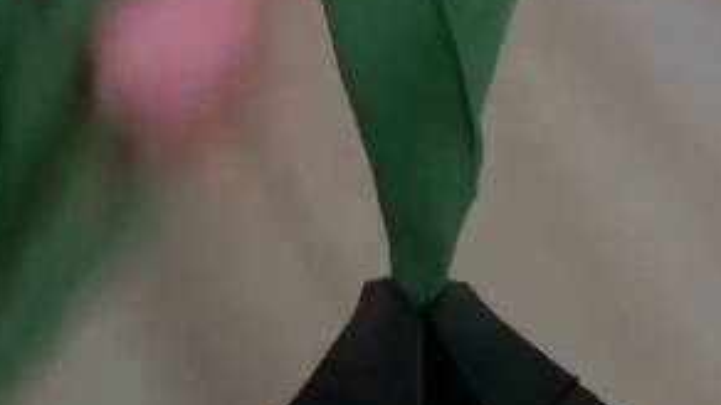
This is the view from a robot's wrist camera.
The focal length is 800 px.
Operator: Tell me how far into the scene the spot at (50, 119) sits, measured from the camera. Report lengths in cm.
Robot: 20.7cm
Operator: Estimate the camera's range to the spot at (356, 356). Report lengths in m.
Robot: 0.080m
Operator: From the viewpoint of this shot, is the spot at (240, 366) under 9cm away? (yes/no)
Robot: No
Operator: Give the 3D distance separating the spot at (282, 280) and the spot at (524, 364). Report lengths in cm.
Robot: 12.5cm
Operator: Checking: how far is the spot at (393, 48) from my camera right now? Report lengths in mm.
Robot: 106mm
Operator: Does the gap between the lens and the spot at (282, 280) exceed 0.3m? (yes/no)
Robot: No
